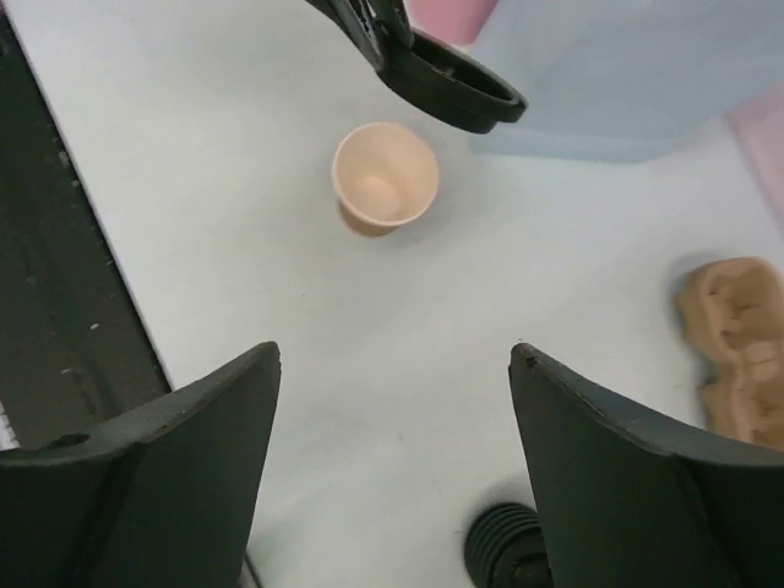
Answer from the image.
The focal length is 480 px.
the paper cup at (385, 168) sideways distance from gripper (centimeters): 1.1 left
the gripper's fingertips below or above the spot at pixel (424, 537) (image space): above
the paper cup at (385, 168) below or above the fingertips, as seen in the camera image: above
